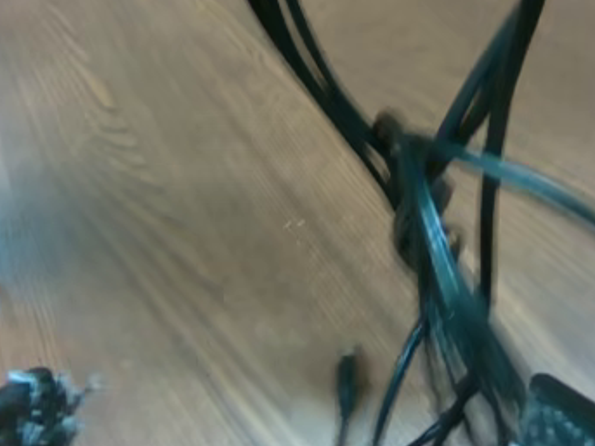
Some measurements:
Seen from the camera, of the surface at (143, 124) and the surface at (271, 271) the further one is the surface at (143, 124).
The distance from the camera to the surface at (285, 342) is 38.4 cm.
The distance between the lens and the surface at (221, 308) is 40.9 cm.
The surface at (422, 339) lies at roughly 36.3 cm from the camera.
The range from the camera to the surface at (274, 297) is 40.6 cm.
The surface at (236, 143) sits 50.4 cm from the camera.
